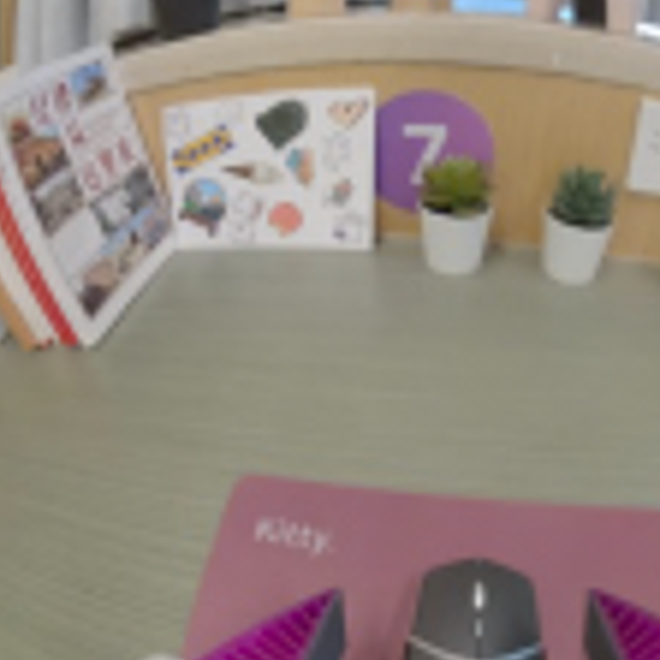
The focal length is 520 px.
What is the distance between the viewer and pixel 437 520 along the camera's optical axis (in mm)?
261

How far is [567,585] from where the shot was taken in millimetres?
217

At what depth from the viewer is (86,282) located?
1.374 feet

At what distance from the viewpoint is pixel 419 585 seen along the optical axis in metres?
0.23

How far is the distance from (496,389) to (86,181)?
38.8cm

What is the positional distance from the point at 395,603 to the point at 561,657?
0.282 feet

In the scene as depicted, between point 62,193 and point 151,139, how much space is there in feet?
0.43

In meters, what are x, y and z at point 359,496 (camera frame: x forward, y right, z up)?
(0.280, 0.014, -0.092)

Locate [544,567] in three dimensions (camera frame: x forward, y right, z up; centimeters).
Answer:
(22.8, 10.5, -12.1)

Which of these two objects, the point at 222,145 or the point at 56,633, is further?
the point at 222,145

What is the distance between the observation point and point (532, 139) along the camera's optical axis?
40.3 cm

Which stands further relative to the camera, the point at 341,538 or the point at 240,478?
the point at 240,478

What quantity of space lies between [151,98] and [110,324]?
0.727ft

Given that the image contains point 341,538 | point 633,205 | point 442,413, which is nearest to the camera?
point 341,538

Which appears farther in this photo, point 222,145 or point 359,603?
point 222,145

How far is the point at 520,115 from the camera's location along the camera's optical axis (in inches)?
15.53

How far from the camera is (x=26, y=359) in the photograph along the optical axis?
1.428 feet

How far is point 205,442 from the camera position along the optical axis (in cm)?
32.9

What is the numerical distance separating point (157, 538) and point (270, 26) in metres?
0.41

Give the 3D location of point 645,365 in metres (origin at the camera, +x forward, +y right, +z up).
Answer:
(0.331, 0.228, -0.022)

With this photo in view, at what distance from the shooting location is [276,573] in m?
0.25

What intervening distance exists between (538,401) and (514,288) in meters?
0.13

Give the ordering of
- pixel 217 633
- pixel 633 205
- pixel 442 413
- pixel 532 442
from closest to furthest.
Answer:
pixel 217 633, pixel 532 442, pixel 442 413, pixel 633 205
